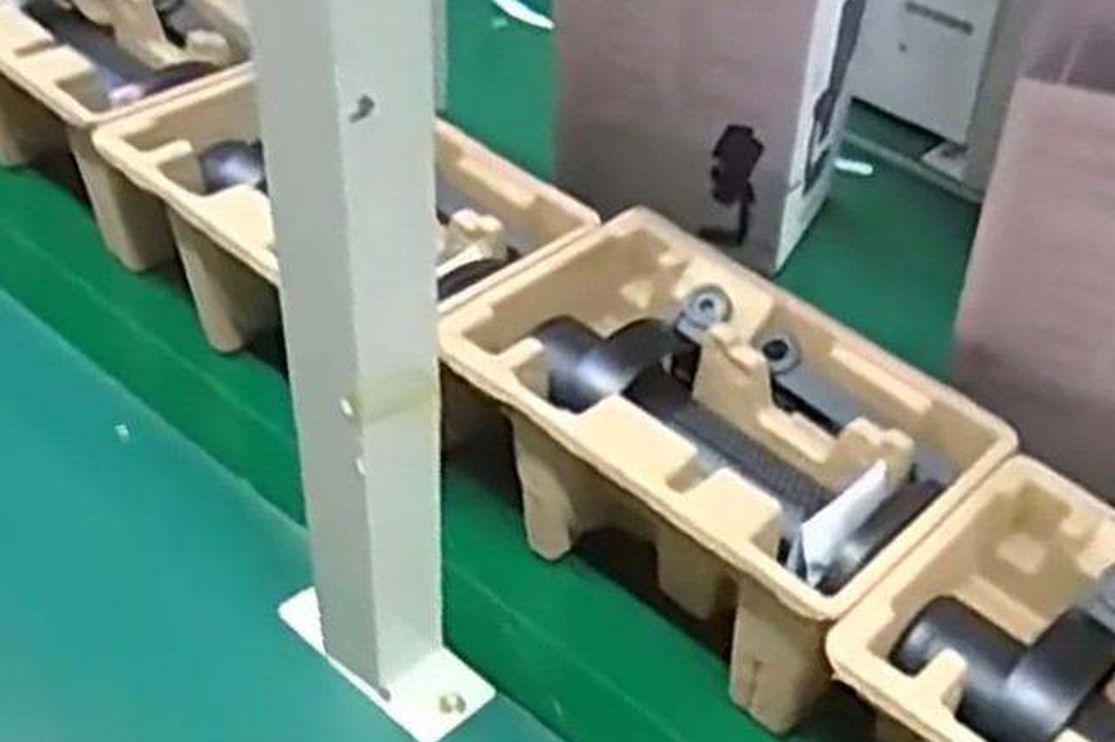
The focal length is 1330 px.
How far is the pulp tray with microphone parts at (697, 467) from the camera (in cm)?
61.7
